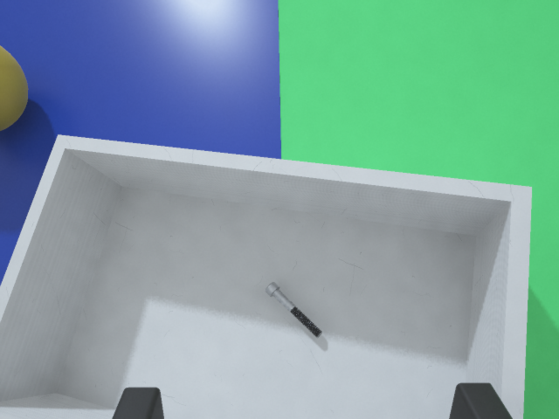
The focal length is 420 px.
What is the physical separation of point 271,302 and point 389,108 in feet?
0.383

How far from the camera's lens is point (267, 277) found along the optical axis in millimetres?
200

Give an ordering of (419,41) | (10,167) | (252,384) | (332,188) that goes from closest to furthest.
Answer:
(332,188) → (252,384) → (419,41) → (10,167)

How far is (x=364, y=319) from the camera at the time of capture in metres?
0.186

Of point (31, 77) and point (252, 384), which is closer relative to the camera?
point (252, 384)

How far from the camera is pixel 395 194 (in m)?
0.159

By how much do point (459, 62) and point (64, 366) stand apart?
25.3 centimetres

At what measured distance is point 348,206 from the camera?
0.606ft

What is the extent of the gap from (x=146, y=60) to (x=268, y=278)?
0.520ft

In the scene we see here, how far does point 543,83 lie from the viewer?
0.208 m

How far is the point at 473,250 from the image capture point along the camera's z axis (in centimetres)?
18.6

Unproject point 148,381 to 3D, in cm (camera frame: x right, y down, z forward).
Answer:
(-6.1, 8.0, 19.6)

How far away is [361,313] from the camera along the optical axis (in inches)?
7.37

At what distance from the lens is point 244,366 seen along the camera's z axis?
0.190 m

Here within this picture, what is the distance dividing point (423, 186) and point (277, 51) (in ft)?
0.443

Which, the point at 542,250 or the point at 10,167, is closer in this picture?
the point at 542,250

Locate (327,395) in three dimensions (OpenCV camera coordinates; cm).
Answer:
(2.0, 8.0, 17.9)

